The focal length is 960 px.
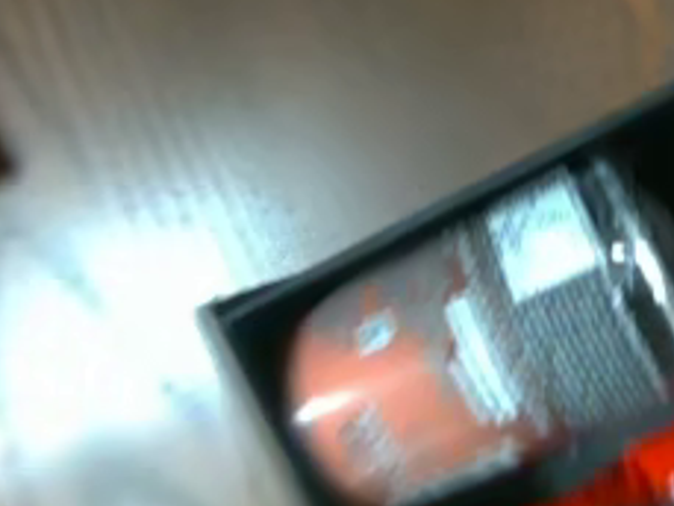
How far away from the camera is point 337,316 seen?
0.816 ft

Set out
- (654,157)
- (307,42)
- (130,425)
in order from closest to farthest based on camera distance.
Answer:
(654,157), (307,42), (130,425)

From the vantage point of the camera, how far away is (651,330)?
0.735 ft

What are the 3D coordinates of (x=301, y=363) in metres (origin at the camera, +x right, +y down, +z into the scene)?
(-0.008, 0.028, 0.249)

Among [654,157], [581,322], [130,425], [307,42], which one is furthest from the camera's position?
[130,425]

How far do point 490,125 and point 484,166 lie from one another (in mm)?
13

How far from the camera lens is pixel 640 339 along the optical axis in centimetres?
22.6

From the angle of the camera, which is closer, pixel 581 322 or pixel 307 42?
pixel 581 322

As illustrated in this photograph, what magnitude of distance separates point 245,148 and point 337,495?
4.86 inches

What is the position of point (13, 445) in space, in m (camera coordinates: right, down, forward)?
(-0.111, 0.067, 0.356)

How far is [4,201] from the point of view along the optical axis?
349mm

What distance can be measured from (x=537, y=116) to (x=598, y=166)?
66mm

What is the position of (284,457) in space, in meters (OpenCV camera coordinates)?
(-0.012, 0.051, 0.243)

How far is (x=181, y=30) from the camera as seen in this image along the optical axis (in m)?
0.324

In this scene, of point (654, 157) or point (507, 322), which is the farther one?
point (654, 157)

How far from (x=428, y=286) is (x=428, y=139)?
7.7cm

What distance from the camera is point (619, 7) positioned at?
280 mm

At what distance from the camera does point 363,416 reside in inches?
9.55

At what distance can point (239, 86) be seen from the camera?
0.319 meters

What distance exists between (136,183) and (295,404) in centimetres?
11.9

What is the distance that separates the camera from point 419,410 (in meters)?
0.239

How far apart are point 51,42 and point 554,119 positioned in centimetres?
17.1

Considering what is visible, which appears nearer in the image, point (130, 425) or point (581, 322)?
point (581, 322)
